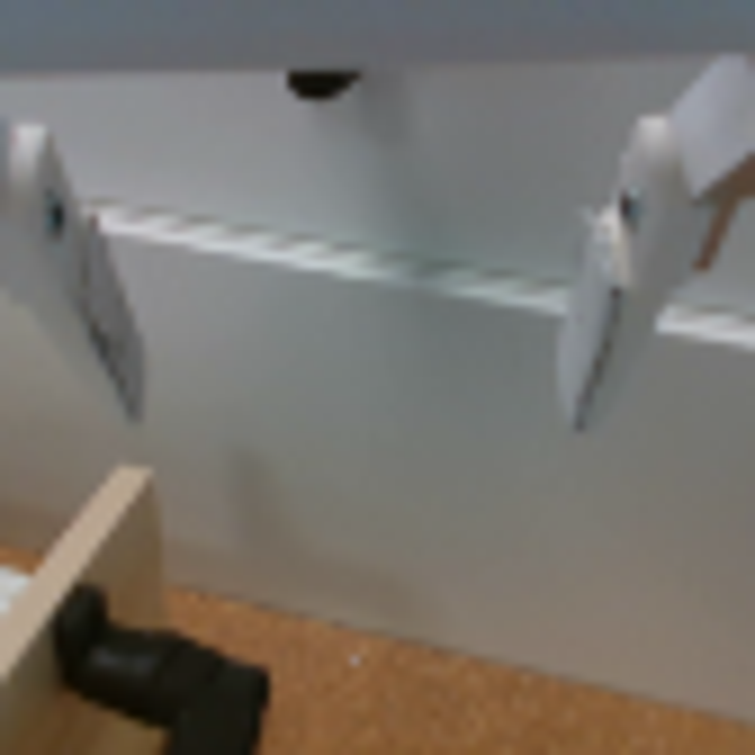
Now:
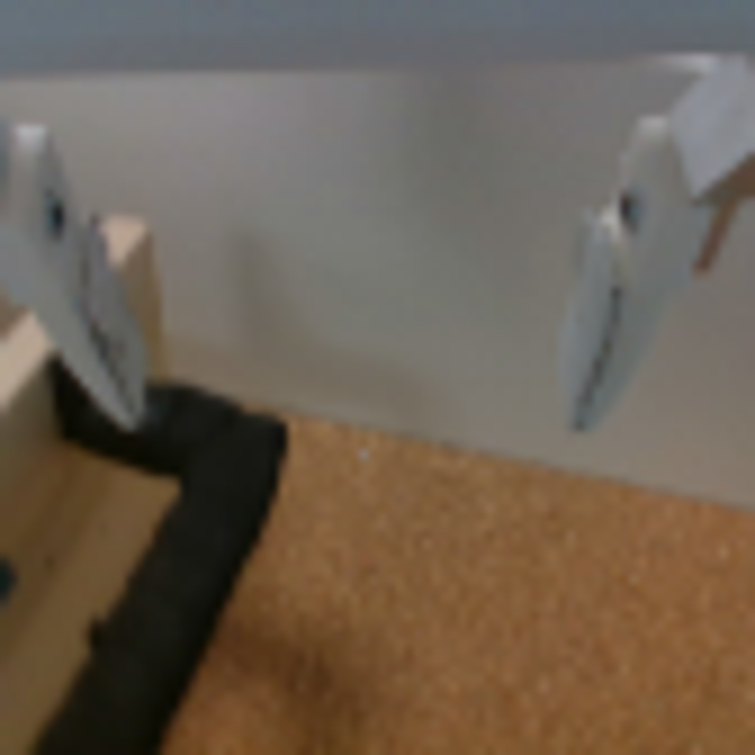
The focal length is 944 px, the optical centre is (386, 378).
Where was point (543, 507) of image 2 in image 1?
[531, 713]
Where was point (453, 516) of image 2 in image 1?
[443, 724]
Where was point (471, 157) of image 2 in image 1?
[447, 393]
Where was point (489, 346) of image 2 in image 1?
[473, 556]
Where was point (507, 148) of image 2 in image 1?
[479, 387]
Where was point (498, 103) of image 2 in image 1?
[469, 350]
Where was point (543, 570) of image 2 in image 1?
out of view
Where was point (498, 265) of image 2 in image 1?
[477, 485]
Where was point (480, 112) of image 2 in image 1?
[453, 357]
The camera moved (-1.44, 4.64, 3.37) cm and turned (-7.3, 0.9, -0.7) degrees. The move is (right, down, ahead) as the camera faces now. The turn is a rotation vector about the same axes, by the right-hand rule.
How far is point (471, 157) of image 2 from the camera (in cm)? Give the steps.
Same point in image 1: (447, 393)
Lens distortion: small
Without the rotation = (447, 393) rotated by (7.3, -0.9, 0.7) degrees = (433, 273)
Disparity in y = 273 − 157 = 116 px
Pixels from centre = 273 − 378 = -105 px
Depth = (focal length × move down − pixels from centre × move ahead) ÷ disparity = (944 × 4.64 − (-105) × 3.37) ÷ 116 = (4380.16 − (-353.85)) ÷ 116 = 4734.01 ÷ 116 = 40.8 cm
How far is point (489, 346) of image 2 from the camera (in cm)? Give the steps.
Same point in image 1: (473, 556)
Lens distortion: small
Without the rotation = (473, 556) rotated by (7.3, -0.9, 0.7) degrees = (455, 435)
Disparity in y = 435 − 346 = 89 px
Pixels from centre = 435 − 378 = 57 px
Depth = (focal length × move down − pixels from centre × move ahead) ÷ disparity = (944 × 4.64 − 57 × 3.37) ÷ 89 = (4380.16 − 192.09) ÷ 89 = 4188.07 ÷ 89 = 47.1 cm
